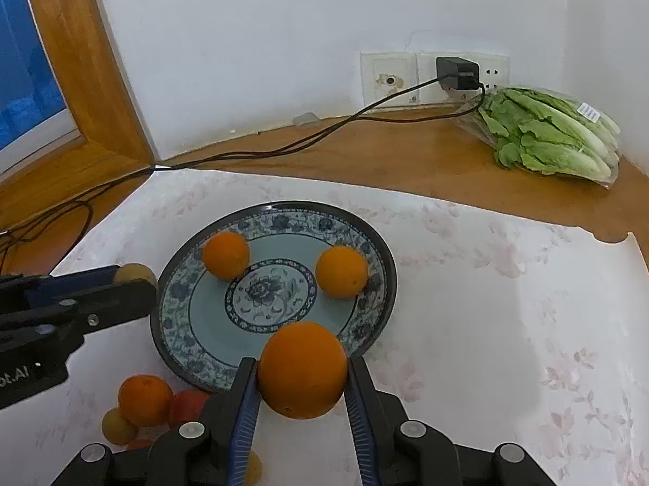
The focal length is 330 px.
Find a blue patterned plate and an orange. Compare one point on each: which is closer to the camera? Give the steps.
Blue patterned plate: pixel (206, 324), depth ≈ 23.0 cm
Orange: pixel (302, 363), depth ≈ 10.5 cm
Compare the depths: 10.5 < 23.0
Closer: orange
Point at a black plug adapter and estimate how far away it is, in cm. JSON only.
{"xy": [459, 75], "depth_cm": 35.0}
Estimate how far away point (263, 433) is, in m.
0.178
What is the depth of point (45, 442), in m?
0.179
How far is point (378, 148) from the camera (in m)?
0.380
